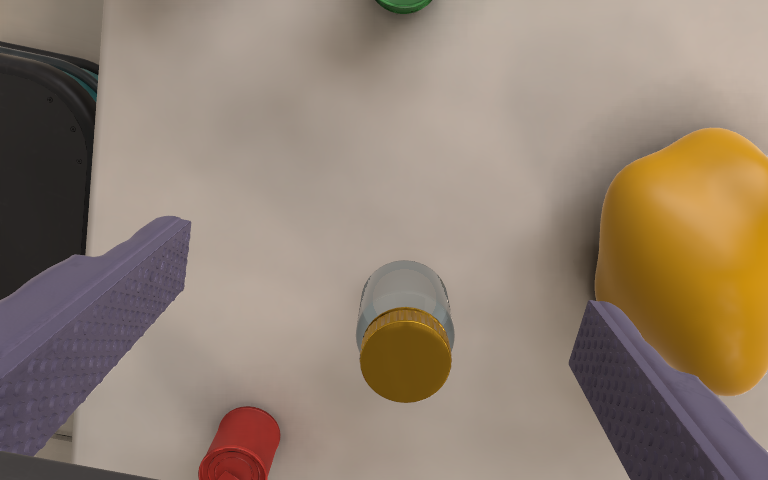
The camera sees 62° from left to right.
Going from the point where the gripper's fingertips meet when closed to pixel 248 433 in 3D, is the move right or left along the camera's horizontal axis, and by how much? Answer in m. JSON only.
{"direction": "left", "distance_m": 0.100}

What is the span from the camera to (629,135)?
0.436m

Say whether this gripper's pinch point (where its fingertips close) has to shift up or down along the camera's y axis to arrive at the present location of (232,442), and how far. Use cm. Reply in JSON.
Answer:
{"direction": "down", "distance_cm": 12.7}

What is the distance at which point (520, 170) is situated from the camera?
0.445 m

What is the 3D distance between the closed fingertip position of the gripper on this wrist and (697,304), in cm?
24.7

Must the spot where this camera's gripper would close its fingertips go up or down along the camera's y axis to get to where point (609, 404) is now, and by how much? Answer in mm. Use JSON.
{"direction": "down", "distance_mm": 28}

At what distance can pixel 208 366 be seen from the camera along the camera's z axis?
493 millimetres

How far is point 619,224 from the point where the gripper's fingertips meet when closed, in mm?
231

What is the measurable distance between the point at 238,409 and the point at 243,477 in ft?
0.184

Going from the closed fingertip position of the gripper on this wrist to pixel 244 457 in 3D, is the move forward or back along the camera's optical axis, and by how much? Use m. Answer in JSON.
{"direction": "forward", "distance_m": 0.248}

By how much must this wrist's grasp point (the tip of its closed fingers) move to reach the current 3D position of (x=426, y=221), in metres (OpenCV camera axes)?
(0.030, -0.031, 0.249)

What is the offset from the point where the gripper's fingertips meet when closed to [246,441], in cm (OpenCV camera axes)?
(-10.0, 12.8, 25.3)

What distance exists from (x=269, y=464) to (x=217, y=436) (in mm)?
44

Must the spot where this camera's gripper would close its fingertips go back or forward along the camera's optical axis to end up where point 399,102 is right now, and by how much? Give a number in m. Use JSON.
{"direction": "forward", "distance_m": 0.226}

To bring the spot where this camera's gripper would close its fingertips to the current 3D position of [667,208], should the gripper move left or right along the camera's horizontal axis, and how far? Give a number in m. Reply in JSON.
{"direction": "right", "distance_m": 0.166}

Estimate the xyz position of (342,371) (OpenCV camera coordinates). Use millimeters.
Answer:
(-32, 101, 492)

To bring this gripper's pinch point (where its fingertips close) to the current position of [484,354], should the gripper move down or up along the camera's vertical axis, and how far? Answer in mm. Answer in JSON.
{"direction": "down", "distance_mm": 70}

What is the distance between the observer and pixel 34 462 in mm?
73

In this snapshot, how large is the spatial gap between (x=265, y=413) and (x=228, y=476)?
0.057 meters

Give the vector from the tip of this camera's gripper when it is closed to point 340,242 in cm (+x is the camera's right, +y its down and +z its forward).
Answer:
(-3.2, -1.6, 25.5)
